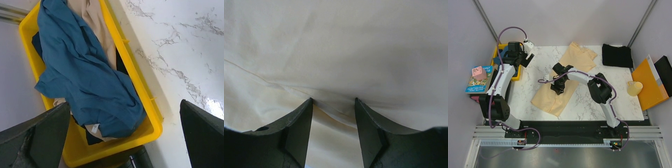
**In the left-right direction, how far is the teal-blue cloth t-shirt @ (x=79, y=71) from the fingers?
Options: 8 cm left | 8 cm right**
8 cm left

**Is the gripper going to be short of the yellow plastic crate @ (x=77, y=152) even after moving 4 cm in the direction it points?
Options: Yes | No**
Yes

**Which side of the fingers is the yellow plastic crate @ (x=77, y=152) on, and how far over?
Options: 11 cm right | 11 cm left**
11 cm left

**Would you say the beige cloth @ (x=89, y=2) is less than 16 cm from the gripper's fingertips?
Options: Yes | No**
No

